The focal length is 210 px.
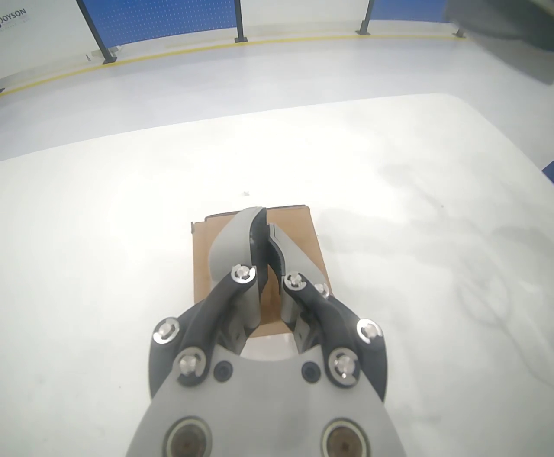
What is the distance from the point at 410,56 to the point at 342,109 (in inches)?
106.32

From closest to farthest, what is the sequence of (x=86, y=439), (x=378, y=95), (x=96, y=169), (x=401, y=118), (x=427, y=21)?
(x=86, y=439) < (x=96, y=169) < (x=401, y=118) < (x=378, y=95) < (x=427, y=21)

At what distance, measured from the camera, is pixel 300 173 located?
288 mm

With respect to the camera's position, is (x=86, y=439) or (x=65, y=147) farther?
(x=65, y=147)

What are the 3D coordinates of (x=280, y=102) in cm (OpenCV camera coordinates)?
(9.5, -101.7, 165.3)

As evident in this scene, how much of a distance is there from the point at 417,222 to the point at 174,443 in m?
0.290

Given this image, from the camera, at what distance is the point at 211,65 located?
6.658 feet

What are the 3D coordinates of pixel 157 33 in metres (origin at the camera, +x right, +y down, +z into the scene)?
(-1.238, -2.169, 2.139)

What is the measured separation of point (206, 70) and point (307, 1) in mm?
1394

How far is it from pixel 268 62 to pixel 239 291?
258.4cm

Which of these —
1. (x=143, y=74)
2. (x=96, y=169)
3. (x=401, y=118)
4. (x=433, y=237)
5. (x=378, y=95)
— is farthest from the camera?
(x=143, y=74)

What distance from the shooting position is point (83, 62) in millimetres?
2201

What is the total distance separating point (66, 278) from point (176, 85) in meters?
2.234

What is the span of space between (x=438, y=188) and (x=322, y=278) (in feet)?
0.920

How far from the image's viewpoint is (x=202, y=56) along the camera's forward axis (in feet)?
7.095

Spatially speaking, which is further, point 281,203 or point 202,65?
point 202,65

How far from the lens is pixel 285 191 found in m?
0.271

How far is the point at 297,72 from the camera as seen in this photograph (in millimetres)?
1898

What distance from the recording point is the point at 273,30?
2.293 m

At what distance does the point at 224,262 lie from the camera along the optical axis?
0.100 m

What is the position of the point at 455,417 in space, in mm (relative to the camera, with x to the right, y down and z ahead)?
(153, 155, 149)

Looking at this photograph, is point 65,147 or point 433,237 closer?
point 433,237

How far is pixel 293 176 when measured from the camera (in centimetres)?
28.6
